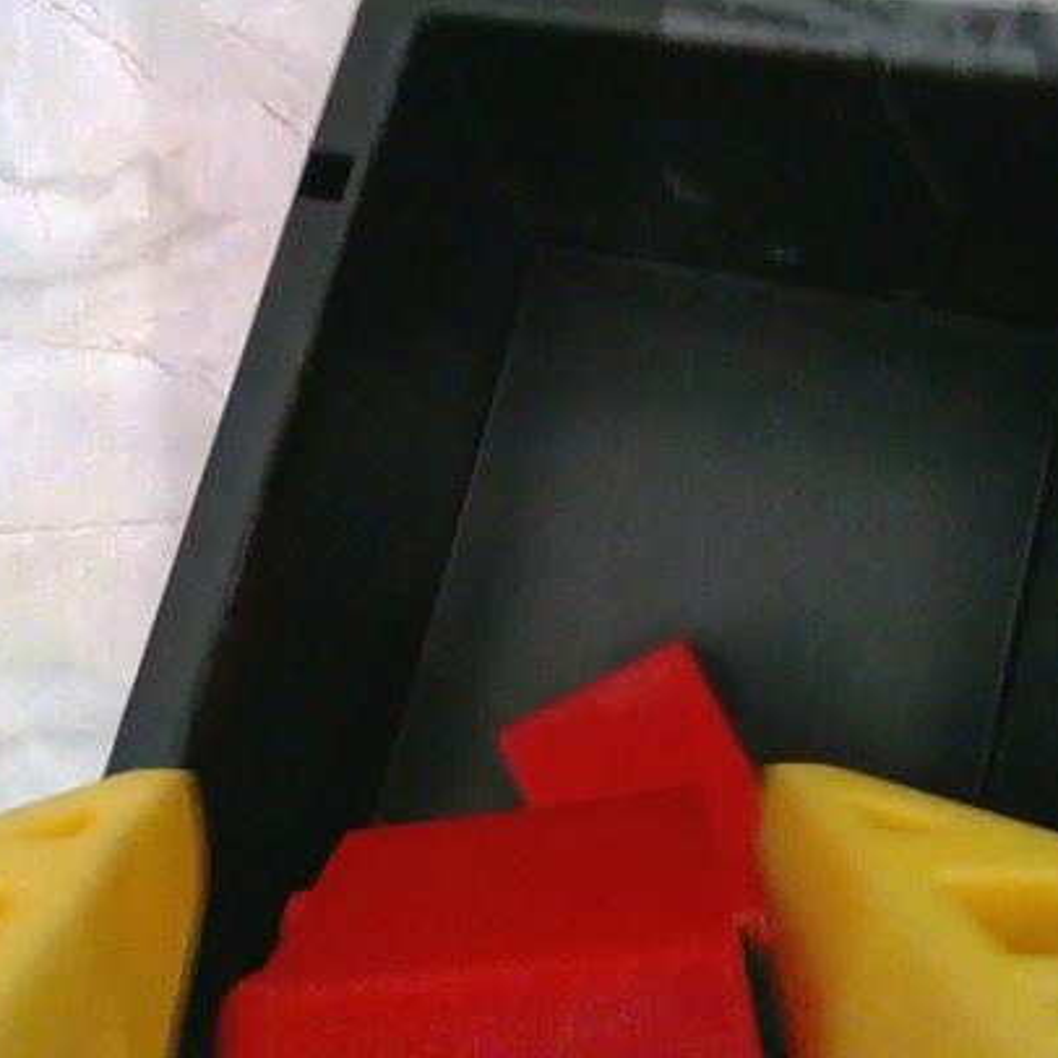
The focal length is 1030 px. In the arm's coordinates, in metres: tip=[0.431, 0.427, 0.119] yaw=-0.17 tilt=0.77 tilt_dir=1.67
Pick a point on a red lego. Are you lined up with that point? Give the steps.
Red lego: pixel (647, 725)
Spot straight below the gripper: (583, 785)
Offset right in the image ≈ 0.010 m
Offset up in the image ≈ 0.008 m
Image right, in the arm's axes = (cos(yaw), sin(yaw)) = (cos(-0.17), sin(-0.17)) = (0.986, -0.169)
Image up, in the arm's axes = (-sin(yaw), cos(yaw)) = (0.169, 0.986)
Move = offset right × image right + offset up × image up = 0.010 × (0.986, -0.169) + 0.008 × (0.169, 0.986) = (0.011, 0.006) m
New position = tip + move = (0.431, 0.427) + (0.011, 0.006) = (0.442, 0.433) m
Length of the move = √(0.011² + 0.006²) = 0.013 m
Lined up (within 0.02 m)? 0.013 < 0.02, so yes
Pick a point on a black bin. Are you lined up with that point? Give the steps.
Black bin: pixel (840, 340)
Spot straight below the gripper: (583, 785)
Offset right in the image ≈ 0.046 m
Offset up in the image ≈ 0.075 m
Image right, in the arm's axes = (cos(yaw), sin(yaw)) = (cos(-0.17), sin(-0.17)) = (0.986, -0.169)
Image up, in the arm's axes = (-sin(yaw), cos(yaw)) = (0.169, 0.986)
Move = offset right × image right + offset up × image up = 0.046 × (0.986, -0.169) + 0.075 × (0.169, 0.986) = (0.058, 0.066) m
New position = tip + move = (0.431, 0.427) + (0.058, 0.066) = (0.489, 0.493) m
Length of the move = √(0.058² + 0.066²) = 0.088 m
Lined up (within 0.02 m)? 0.088 ≥ 0.02, so no
